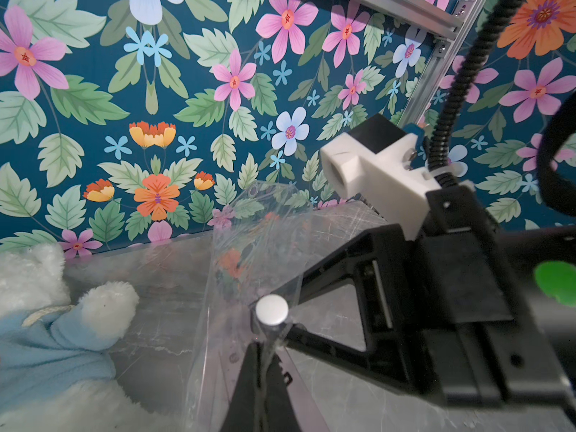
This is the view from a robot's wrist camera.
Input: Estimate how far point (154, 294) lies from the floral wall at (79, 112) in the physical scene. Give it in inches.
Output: Approximately 9.6 inches.
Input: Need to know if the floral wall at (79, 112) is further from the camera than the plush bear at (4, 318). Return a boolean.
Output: true
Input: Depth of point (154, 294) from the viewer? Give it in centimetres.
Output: That's 33.5 centimetres.
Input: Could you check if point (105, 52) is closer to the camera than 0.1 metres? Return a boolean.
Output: false
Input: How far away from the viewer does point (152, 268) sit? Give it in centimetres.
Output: Depth: 36.6 centimetres.
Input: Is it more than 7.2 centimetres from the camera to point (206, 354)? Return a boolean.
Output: true
